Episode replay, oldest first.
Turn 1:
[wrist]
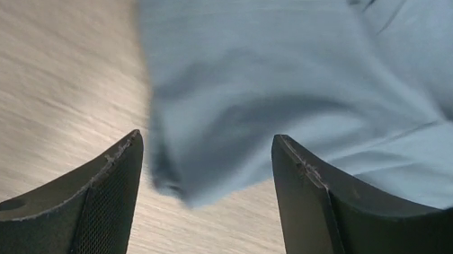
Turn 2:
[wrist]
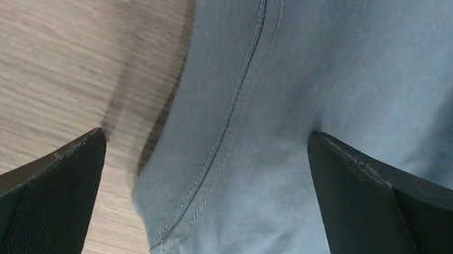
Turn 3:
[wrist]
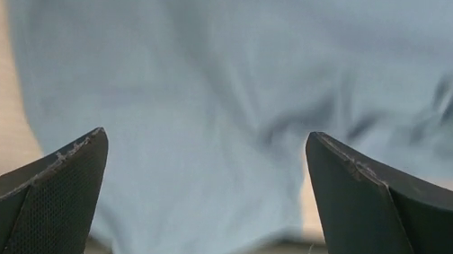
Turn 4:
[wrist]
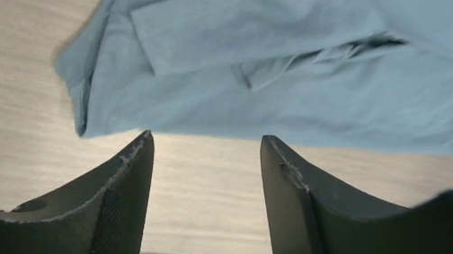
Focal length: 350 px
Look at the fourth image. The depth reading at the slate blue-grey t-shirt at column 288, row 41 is 33.9 cm.
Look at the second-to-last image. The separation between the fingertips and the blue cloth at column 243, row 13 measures 15.1 cm.
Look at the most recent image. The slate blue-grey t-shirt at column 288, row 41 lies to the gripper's right.
